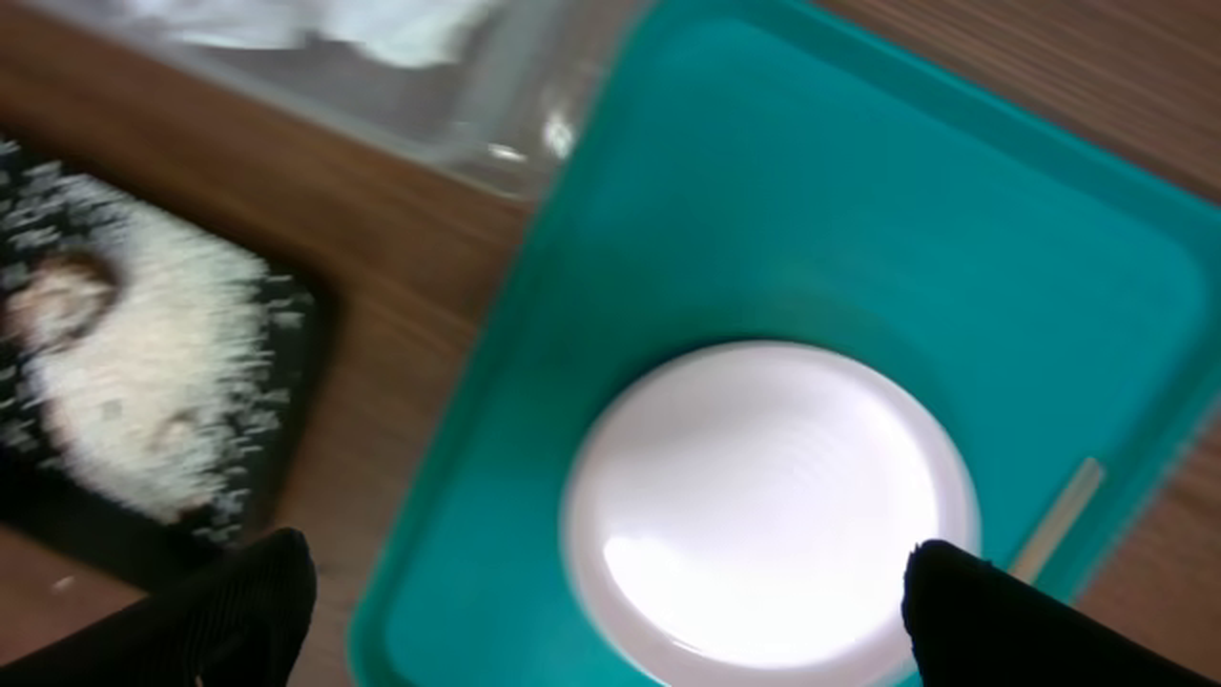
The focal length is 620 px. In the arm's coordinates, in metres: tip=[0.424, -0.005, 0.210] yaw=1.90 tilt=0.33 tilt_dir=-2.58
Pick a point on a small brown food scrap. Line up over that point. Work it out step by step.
Small brown food scrap: pixel (58, 308)
Spot straight below the gripper: (645, 354)
Offset right in the image ≈ -0.297 m
Offset up in the image ≈ 0.021 m
Image right, in the arm's axes = (cos(yaw), sin(yaw)) = (cos(1.90), sin(1.90)) = (-0.323, 0.946)
Image up, in the arm's axes = (-sin(yaw), cos(yaw)) = (-0.946, -0.323)
Move = offset right × image right + offset up × image up = -0.297 × (-0.323, 0.946) + 0.021 × (-0.946, -0.323) = (0.076, -0.288) m
New position = tip + move = (0.424, -0.005) + (0.076, -0.288) = (0.500, -0.293) m
Distance to move = √(0.076² + (-0.288)²) = 0.298 m
Lined up to begin with (within 0.02 m)? 0.298 ≥ 0.02, so no
